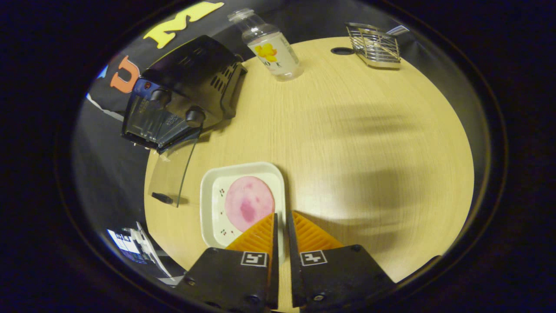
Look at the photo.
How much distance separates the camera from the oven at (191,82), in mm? About 152 mm.
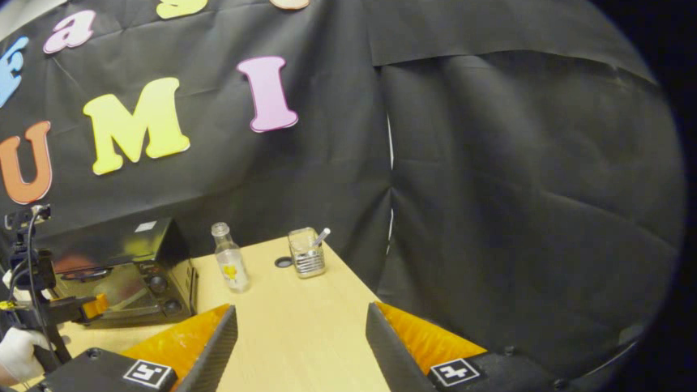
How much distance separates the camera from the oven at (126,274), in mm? About 335 mm.
